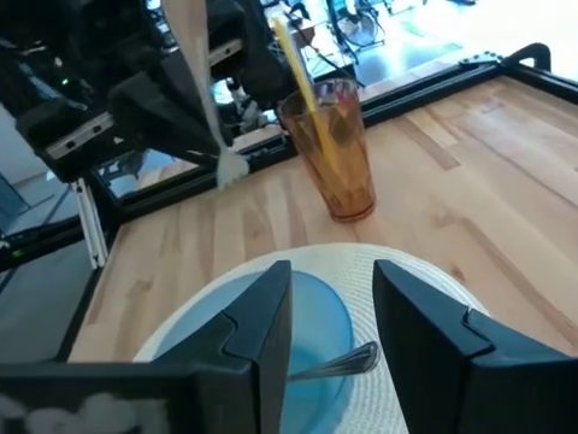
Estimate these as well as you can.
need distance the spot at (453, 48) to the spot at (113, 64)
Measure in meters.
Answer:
3.299 m
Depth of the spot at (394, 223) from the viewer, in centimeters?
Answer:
45.9 cm
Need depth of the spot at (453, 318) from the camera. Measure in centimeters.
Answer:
7.2 cm
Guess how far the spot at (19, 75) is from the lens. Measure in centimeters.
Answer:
55.8 cm
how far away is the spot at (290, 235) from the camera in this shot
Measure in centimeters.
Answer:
51.1 cm
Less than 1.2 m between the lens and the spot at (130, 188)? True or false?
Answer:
True
